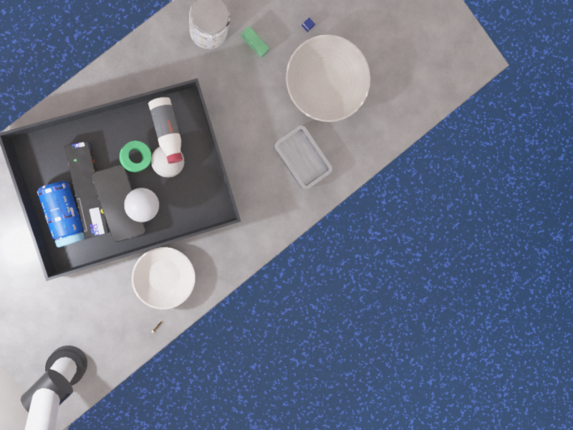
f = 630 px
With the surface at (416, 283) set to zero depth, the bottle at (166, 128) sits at -0.93 m.
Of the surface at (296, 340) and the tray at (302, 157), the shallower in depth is the tray at (302, 157).
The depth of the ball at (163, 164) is 1.27 m.
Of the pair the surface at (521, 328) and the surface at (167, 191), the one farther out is the surface at (521, 328).
